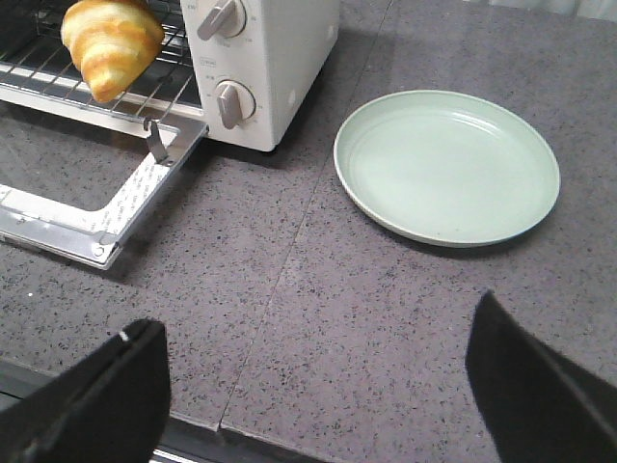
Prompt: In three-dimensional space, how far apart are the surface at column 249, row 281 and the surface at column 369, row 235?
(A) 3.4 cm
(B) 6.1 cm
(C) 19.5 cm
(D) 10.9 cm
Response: (D)

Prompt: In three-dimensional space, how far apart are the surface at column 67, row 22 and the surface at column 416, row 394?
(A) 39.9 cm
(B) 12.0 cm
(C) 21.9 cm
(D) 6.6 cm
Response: (A)

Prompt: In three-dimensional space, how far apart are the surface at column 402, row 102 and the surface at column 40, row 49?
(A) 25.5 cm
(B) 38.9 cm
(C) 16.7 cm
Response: (B)

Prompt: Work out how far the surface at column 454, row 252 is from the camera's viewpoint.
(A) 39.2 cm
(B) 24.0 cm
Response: (A)

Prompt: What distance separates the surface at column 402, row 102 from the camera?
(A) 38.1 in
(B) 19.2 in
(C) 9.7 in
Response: (B)

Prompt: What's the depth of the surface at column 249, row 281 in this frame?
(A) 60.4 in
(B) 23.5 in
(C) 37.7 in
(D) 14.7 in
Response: (D)

